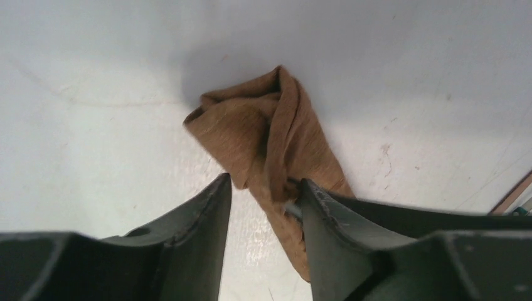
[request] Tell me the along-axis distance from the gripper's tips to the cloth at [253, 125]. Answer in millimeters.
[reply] 31 millimeters.
